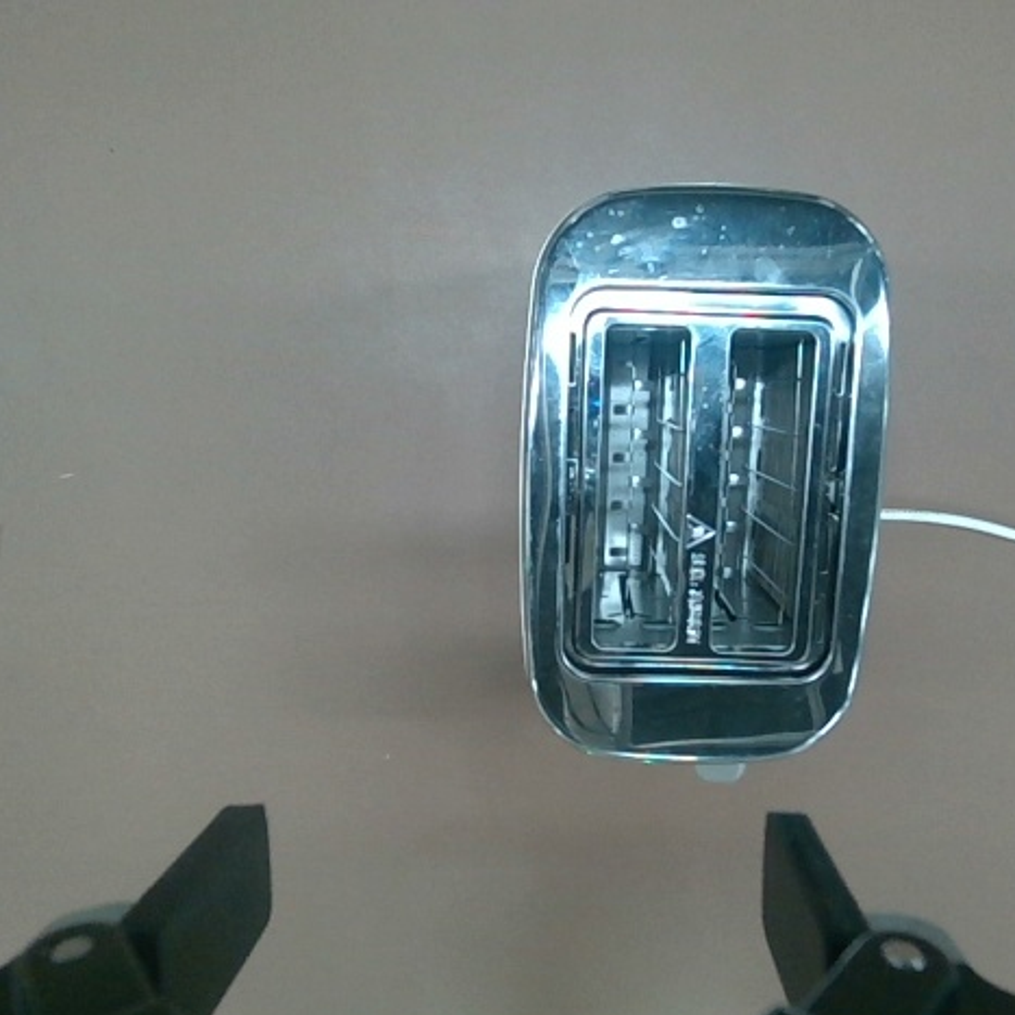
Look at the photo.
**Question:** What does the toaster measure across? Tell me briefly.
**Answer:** roughly 6.0 inches

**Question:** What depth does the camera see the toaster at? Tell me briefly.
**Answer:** 14.1 inches or so.

